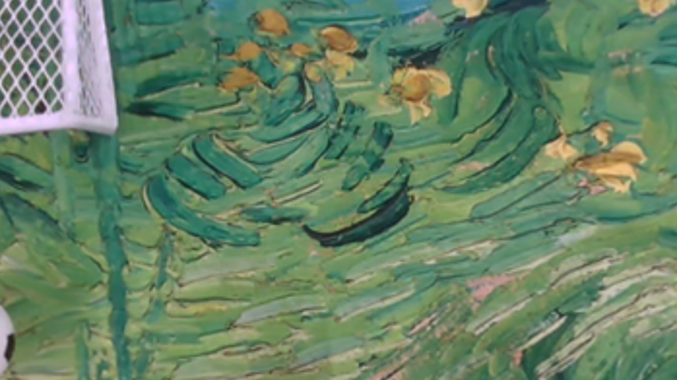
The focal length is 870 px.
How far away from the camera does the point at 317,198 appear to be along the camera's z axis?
0.325 m

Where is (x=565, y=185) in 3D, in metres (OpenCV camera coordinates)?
(0.086, -0.002, 0.327)

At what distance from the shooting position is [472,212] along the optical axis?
0.326 m

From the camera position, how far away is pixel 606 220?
1.072 ft

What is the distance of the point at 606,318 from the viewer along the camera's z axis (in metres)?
0.326

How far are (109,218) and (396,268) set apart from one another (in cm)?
10.7

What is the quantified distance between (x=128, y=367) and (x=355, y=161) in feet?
0.368

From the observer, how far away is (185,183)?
324 mm

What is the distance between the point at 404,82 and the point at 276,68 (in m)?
0.048

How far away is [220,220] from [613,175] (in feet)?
0.487

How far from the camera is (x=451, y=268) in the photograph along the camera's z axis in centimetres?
32.6

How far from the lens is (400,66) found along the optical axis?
327 millimetres

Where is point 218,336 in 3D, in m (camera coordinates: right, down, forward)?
(-0.044, 0.054, 0.324)

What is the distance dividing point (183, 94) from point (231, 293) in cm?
7.5

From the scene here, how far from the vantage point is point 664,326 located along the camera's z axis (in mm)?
326

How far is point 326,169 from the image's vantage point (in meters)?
0.326

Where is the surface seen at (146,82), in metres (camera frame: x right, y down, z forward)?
(-0.070, -0.039, 0.324)

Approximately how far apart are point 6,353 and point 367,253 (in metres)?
0.130
